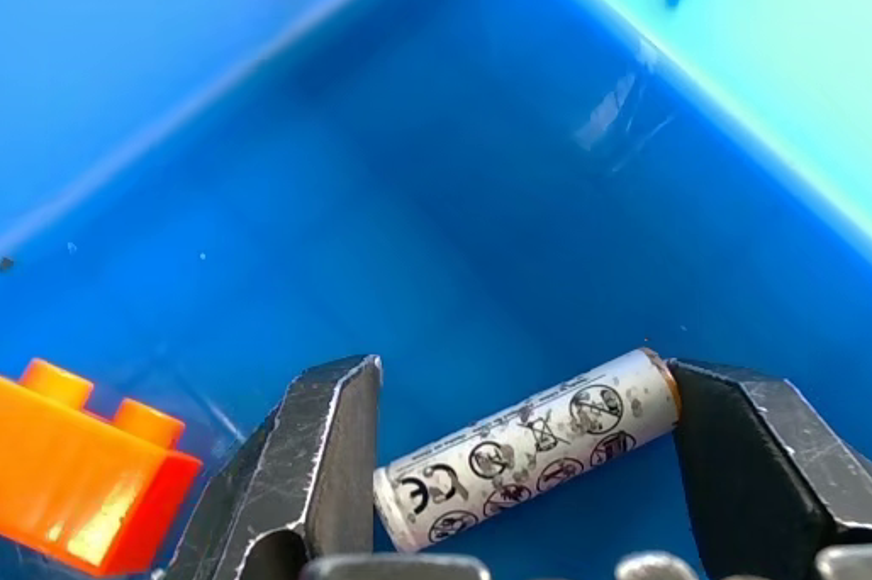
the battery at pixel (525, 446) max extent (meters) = 0.050
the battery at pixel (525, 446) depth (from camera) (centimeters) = 10.1
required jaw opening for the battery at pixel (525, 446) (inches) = 0.5
